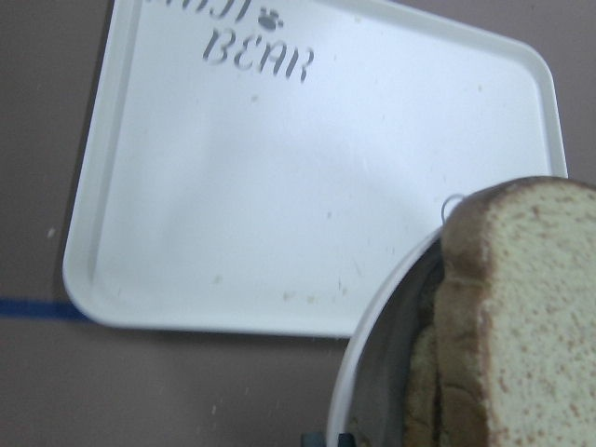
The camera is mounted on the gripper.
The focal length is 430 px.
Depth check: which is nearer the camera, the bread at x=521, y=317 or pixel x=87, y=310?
The bread at x=521, y=317 sits closer.
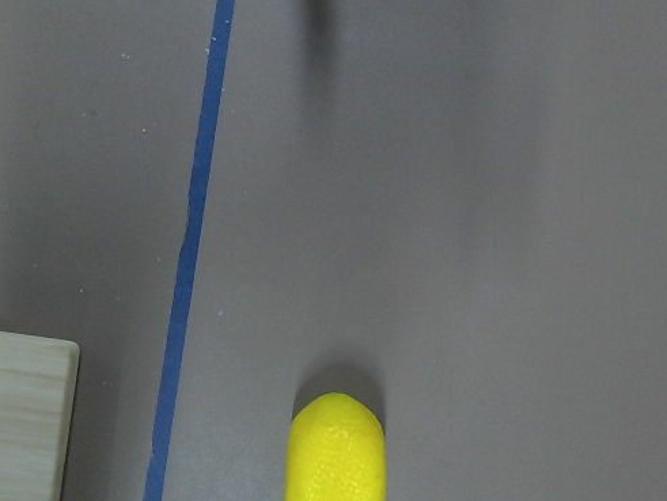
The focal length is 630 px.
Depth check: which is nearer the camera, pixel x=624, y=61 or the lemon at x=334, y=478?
The lemon at x=334, y=478 sits closer.
